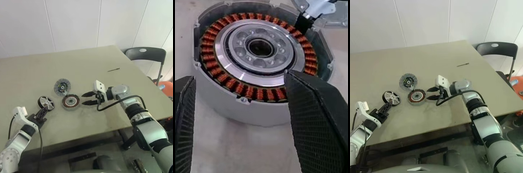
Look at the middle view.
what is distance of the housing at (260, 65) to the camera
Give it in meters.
0.167 meters
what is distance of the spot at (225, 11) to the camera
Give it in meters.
0.191 meters
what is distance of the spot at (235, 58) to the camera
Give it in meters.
0.163 meters
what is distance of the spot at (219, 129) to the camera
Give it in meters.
0.164 meters
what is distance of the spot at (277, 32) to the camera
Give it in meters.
0.185 meters
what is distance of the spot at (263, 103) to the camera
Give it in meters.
0.142 meters
